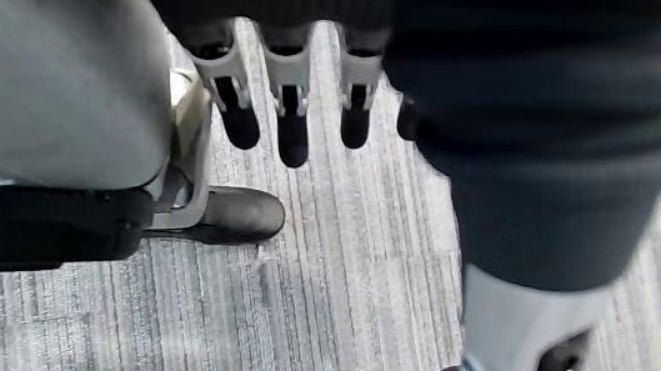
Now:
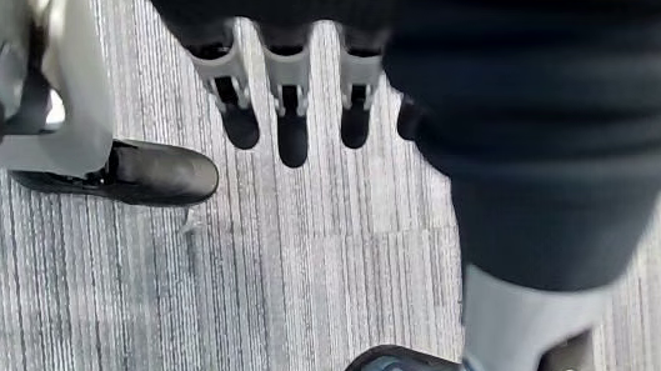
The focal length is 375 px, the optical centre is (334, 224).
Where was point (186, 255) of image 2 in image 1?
[260, 286]
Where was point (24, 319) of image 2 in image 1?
[123, 355]
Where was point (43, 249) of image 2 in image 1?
[137, 289]
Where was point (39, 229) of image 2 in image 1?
[133, 271]
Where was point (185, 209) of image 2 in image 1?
[256, 244]
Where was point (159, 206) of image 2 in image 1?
[234, 244]
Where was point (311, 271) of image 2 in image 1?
[376, 295]
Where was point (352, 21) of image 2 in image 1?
on the gripper
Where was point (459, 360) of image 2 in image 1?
out of view
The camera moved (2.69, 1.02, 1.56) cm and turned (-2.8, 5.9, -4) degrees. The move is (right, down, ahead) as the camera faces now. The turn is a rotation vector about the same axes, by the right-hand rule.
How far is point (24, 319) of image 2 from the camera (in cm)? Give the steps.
Same point in image 1: (123, 355)
Lens distortion: small
Without the rotation = (123, 355) rotated by (2.8, -5.9, 4) degrees = (64, 326)
Parallax in x = 64 - 24 = 40 px
Pixels from centre = 64 - 334 = -270 px
Depth = (focal length * move right - pixels from centre * move ahead) / parallax = (375 * 2.69 - (-270) * 1.56) / 40 = (1008.75 - (-421.2)) / 40 = 1429.95 / 40 = 35.7 cm
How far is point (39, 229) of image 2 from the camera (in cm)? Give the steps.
Same point in image 1: (133, 271)
Lens distortion: small
Without the rotation = (133, 271) rotated by (2.8, -5.9, 4) degrees = (79, 239)
Parallax in x = 79 - 39 = 40 px
Pixels from centre = 79 - 334 = -255 px
Depth = (focal length * move right - pixels from centre * move ahead) / parallax = (375 * 2.69 - (-255) * 1.56) / 40 = (1008.75 - (-397.8)) / 40 = 1406.55 / 40 = 35.2 cm
